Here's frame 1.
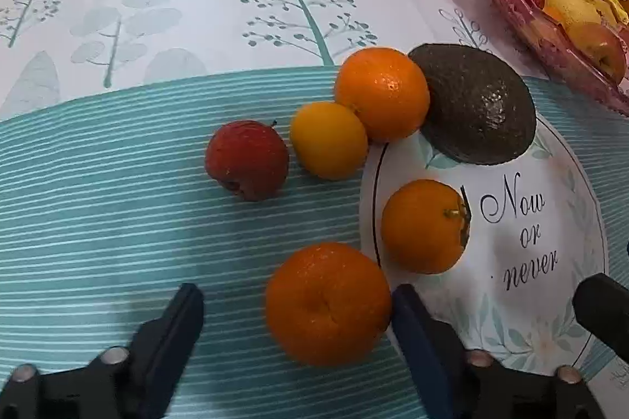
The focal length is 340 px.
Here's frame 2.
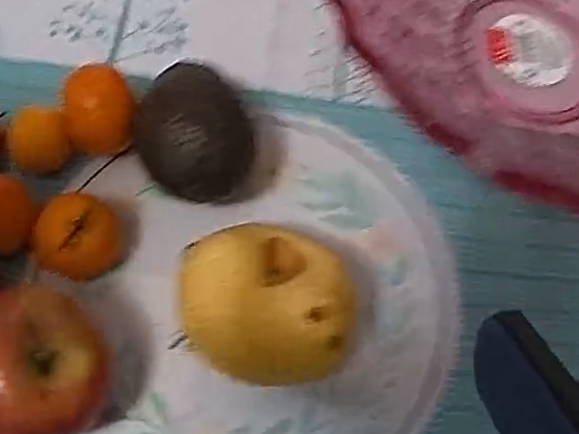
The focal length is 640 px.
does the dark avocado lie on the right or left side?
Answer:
left
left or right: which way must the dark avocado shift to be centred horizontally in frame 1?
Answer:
left
